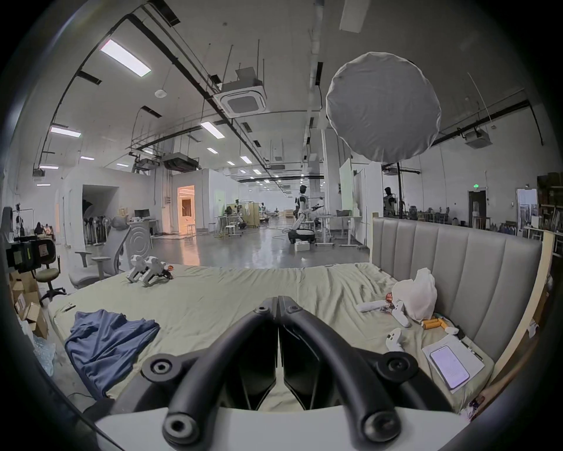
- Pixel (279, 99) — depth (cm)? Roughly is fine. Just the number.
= 485
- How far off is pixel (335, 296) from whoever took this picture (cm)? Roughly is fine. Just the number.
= 73
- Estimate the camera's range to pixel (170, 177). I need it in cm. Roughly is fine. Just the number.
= 660
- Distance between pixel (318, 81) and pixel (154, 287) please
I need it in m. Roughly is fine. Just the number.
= 5.44
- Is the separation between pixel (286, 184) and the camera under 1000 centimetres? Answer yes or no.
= Yes.
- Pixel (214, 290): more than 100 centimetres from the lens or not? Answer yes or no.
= No.
